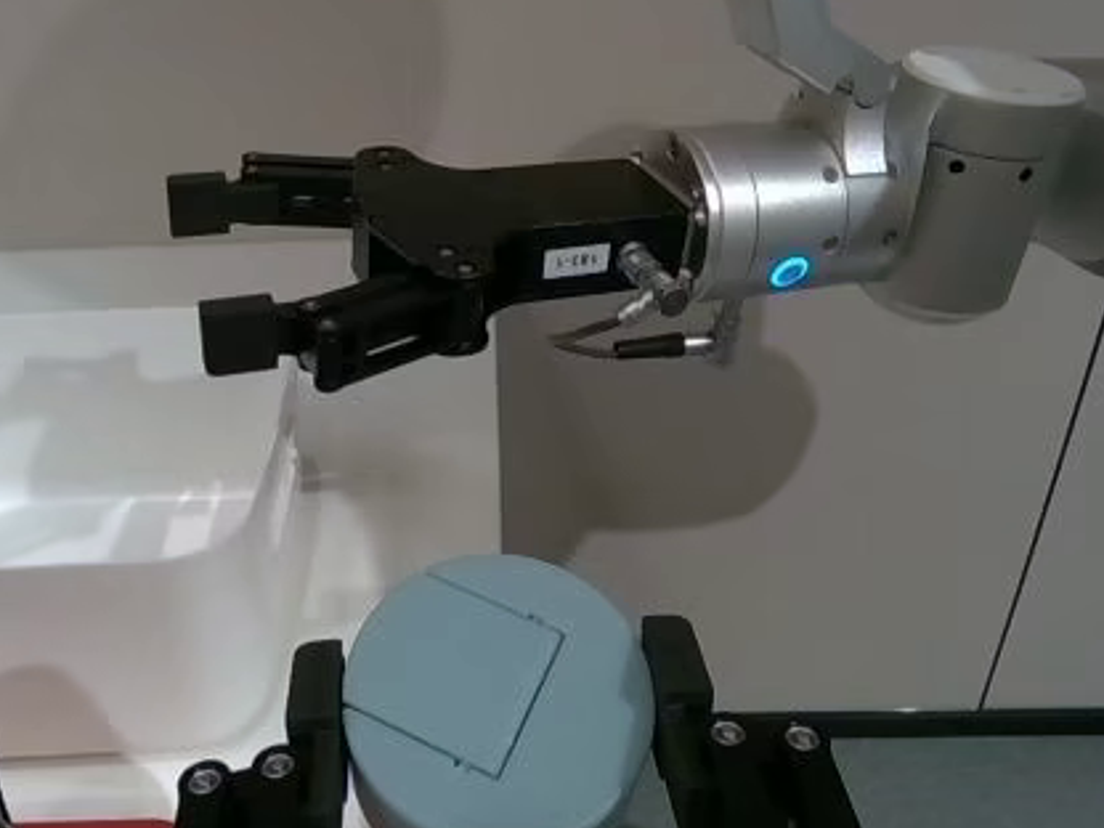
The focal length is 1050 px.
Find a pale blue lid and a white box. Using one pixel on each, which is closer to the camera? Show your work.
Pale blue lid: at (497, 707), depth ≈ 16.7 cm
White box: at (27, 508), depth ≈ 57.6 cm
Comparison: 16.7 < 57.6
Closer to the camera: pale blue lid
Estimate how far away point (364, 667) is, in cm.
17.0
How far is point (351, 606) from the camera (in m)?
0.518
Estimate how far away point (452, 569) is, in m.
0.180
